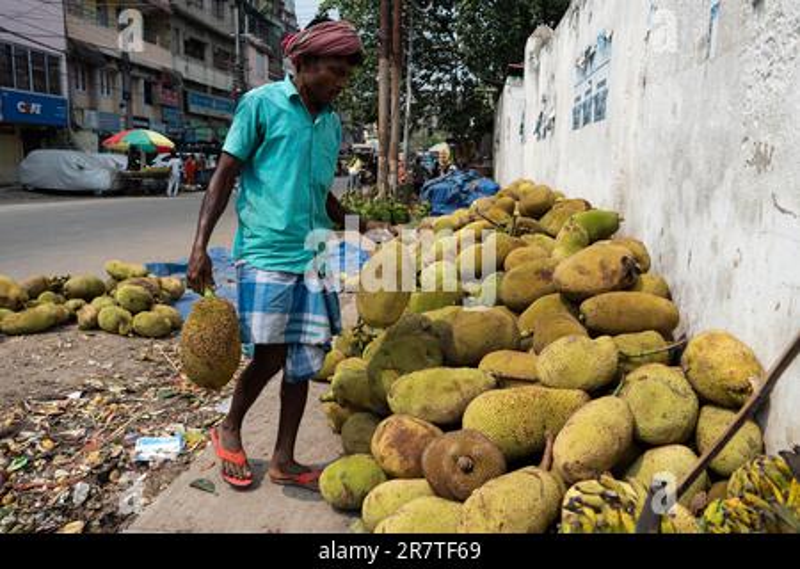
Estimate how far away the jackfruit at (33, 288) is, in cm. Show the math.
Edge pixels: (20, 292), (49, 282)
True size ≈ 22.9 cm
Apparent size = sqrt((49 - 20)^2 + (292 - 282)^2) = 31 px
Focal length ≈ 690 px
Depth = focal length * true size / apparent size = 690 * 22.9 / 31 = 509.7 cm
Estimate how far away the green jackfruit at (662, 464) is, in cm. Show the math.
Edge pixels: (636, 458), (705, 487)
True size ≈ 22.8 cm
Apparent size = sqrt((705 - 636)^2 + (487 - 458)^2) = 75 px
Depth = focal length * true size / apparent size = 690 * 22.8 / 75 = 209.8 cm
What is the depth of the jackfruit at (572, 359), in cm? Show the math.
Edge pixels: (535, 362), (618, 362)
True size ≈ 29.0 cm
Apparent size = 618 - 535 = 83 px
Depth = focal length * true size / apparent size = 690 * 29.0 / 83 = 241.1 cm
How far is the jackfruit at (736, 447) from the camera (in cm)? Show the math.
Edge pixels: (727, 408), (727, 476)
True size ≈ 20.8 cm
Apparent size = 476 - 408 = 68 px
Depth = focal length * true size / apparent size = 690 * 20.8 / 68 = 211.1 cm
